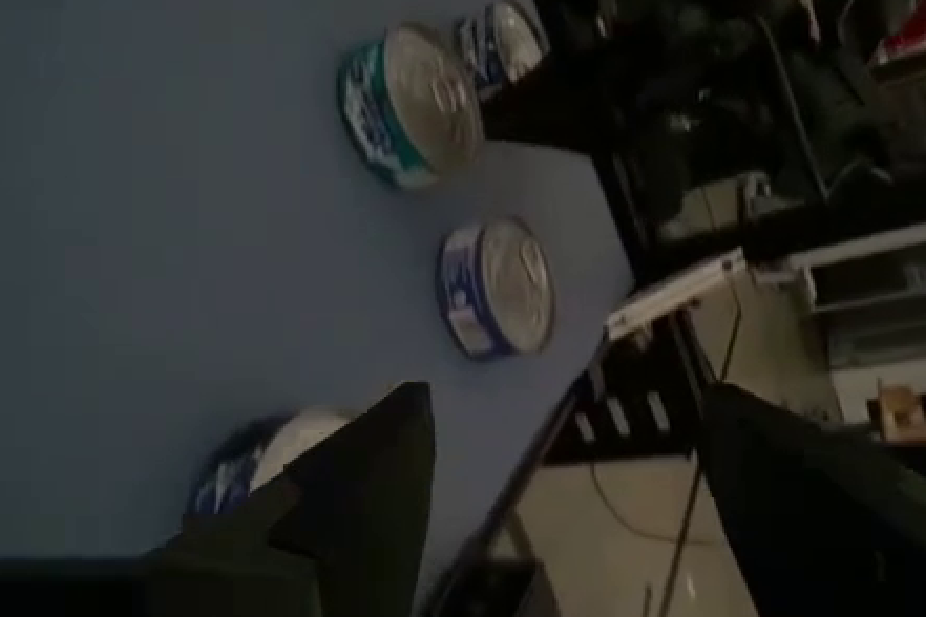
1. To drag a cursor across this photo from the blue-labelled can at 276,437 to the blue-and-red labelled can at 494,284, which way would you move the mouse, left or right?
right
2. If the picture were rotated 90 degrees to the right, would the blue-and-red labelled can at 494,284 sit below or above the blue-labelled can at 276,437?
below
